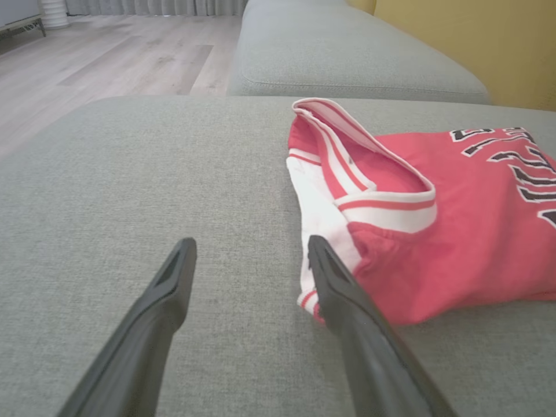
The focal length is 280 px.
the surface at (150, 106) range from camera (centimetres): 35.9
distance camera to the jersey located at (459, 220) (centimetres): 16.3
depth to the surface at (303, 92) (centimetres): 56.6
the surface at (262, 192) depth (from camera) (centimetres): 22.3
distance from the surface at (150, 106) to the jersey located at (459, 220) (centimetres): 35.9
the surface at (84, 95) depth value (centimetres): 129.3
